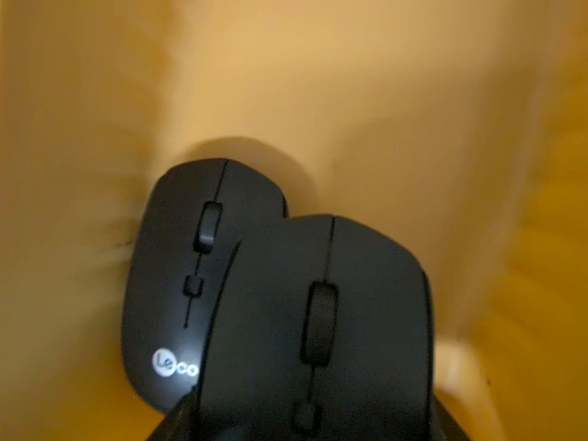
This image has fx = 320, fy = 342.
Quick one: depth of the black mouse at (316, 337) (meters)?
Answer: ~0.075 meters
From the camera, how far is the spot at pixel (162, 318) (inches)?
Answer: ~4.4 inches
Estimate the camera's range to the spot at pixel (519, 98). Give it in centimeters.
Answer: ~11.5 centimeters
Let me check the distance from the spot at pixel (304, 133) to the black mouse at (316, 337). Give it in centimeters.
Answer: ~7.8 centimeters
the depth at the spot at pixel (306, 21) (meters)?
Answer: ~0.123 meters
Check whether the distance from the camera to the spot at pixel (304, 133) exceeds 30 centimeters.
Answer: no
